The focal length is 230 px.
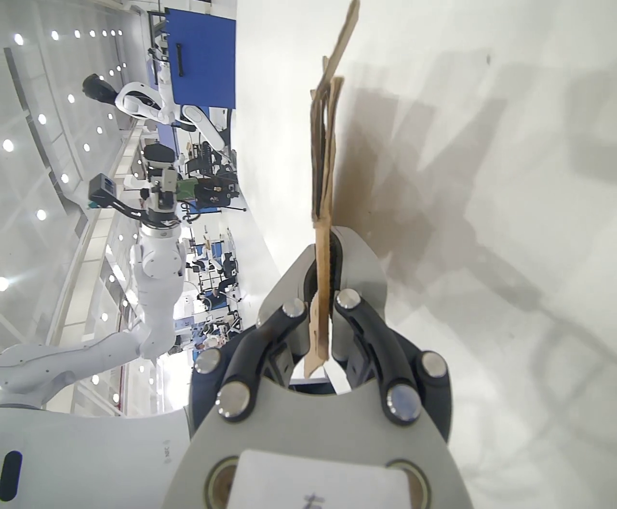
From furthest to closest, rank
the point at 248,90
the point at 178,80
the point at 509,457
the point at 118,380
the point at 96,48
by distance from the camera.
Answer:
the point at 96,48 > the point at 118,380 > the point at 178,80 > the point at 248,90 > the point at 509,457

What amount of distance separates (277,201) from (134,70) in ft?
26.305

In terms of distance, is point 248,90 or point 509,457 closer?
point 509,457

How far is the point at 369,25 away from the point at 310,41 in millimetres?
99

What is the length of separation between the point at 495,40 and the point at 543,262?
0.336 feet

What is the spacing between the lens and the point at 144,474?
0.346m

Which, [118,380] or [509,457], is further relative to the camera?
[118,380]

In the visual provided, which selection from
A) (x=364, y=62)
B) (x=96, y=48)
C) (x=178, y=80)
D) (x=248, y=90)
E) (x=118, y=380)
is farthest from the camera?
(x=96, y=48)

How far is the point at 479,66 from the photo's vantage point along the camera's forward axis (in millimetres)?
106

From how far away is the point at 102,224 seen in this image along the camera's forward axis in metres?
4.922

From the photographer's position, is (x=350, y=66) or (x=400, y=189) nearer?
(x=400, y=189)

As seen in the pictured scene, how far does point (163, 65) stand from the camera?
63.65 inches

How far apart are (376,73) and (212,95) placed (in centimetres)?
135.2

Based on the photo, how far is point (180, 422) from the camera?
0.428 m

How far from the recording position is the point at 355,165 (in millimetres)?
196

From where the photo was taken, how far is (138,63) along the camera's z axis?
520.7 cm

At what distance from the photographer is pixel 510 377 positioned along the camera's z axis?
11.3 centimetres

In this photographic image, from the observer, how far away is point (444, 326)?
0.470ft

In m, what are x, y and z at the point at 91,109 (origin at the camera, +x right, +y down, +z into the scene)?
(-5.359, -3.174, 4.801)

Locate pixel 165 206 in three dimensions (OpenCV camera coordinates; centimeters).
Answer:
(-31.3, -7.9, 45.0)

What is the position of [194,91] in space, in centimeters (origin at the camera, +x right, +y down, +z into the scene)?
(-64.5, -79.2, 112.5)

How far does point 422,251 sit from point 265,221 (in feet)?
1.174

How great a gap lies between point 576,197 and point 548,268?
0.100 ft
